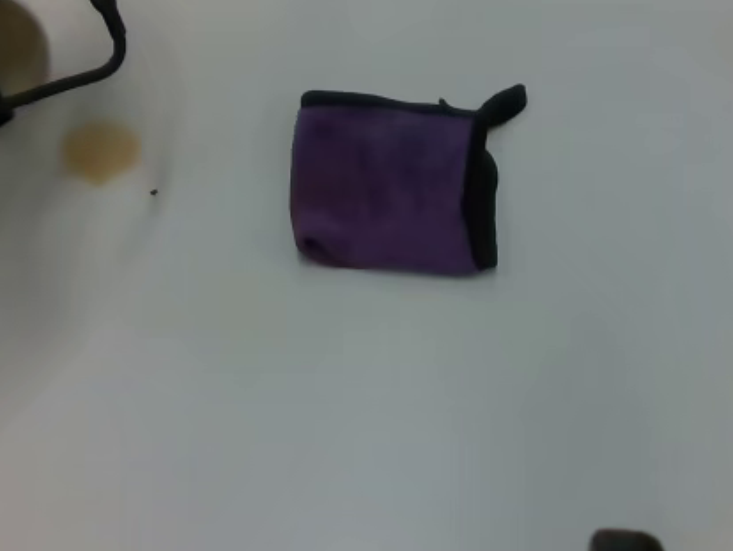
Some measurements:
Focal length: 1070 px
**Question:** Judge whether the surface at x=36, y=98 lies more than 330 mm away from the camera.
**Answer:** Yes

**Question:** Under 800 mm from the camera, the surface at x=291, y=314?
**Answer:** Yes

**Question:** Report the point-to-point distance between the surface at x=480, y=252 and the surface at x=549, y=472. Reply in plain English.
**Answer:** Straight line: 121 mm.

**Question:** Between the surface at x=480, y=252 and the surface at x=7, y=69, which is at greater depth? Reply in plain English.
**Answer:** That would be the surface at x=7, y=69.

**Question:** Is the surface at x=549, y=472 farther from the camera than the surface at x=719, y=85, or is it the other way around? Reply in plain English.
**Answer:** That's the surface at x=719, y=85.

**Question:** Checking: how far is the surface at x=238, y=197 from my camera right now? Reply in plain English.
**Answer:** It's 596 mm away.

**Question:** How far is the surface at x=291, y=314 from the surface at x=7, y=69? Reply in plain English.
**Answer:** Looks like 238 mm.

